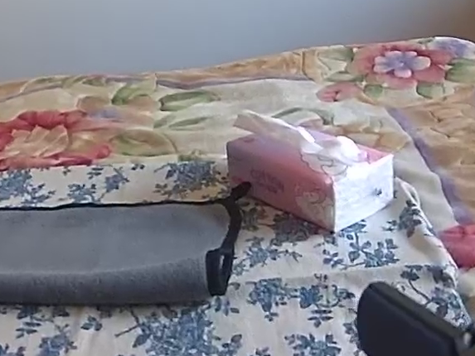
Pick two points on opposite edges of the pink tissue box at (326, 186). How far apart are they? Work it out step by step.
Physical span ≈ 17.3 cm
Edge pixels: (229, 176), (393, 193)
Span in pixels = √((393 − 229)² + (193 − 176)²) = 165 px
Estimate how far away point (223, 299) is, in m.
0.475
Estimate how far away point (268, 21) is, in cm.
183.8
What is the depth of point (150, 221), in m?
0.599
